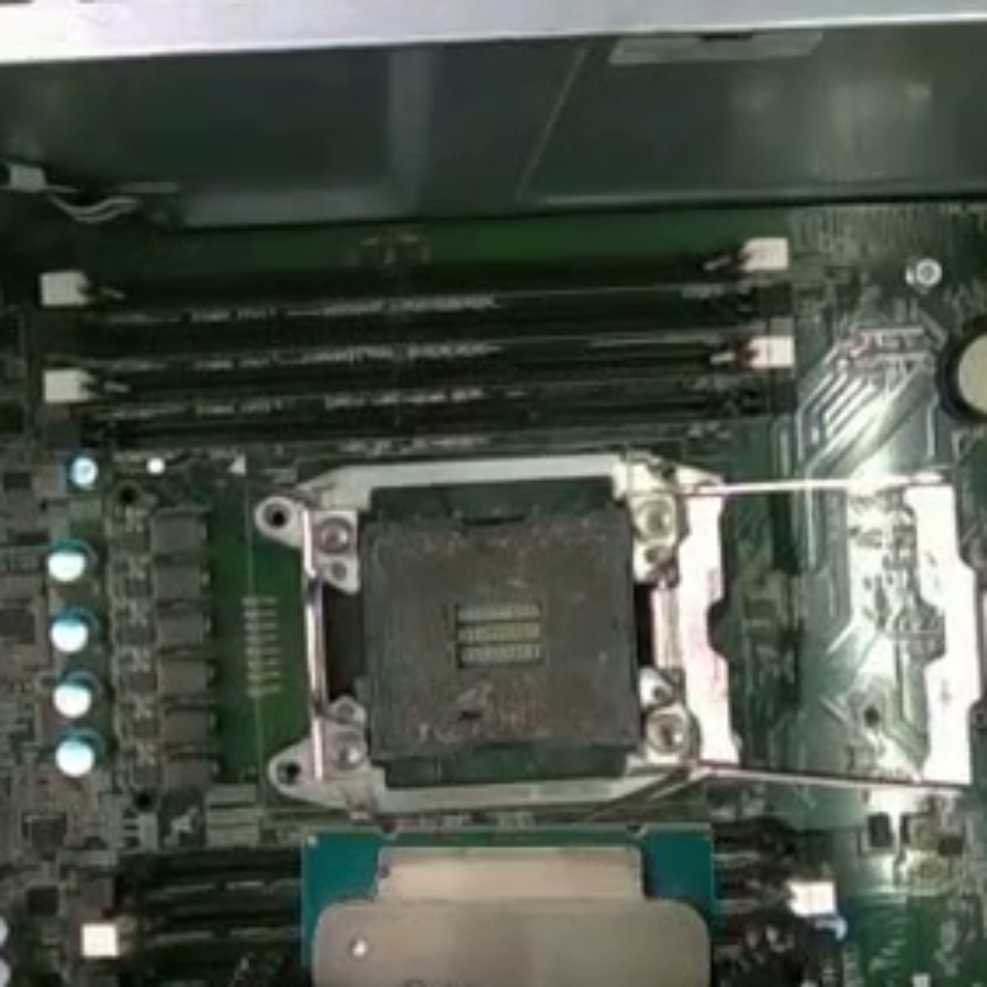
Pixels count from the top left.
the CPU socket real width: 8.7 centimeters
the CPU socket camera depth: 30.4 centimeters
